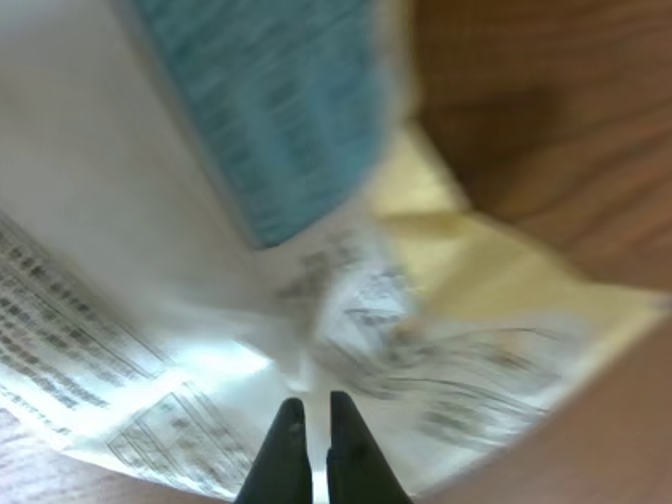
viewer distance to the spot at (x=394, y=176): 16.1 cm
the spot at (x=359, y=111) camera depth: 14.8 cm
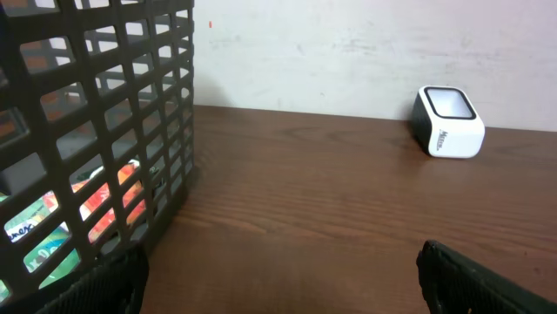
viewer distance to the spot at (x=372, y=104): 59.7 cm
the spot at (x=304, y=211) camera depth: 35.5 cm
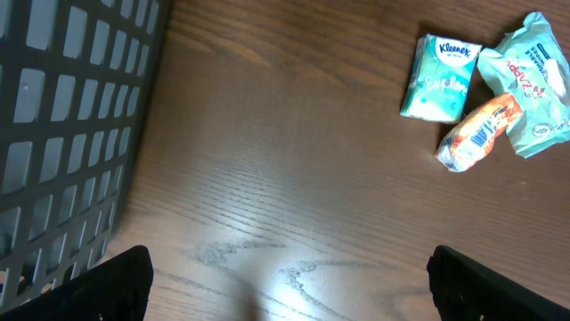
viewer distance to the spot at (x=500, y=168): 30.2 cm
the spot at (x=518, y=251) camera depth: 31.4 cm
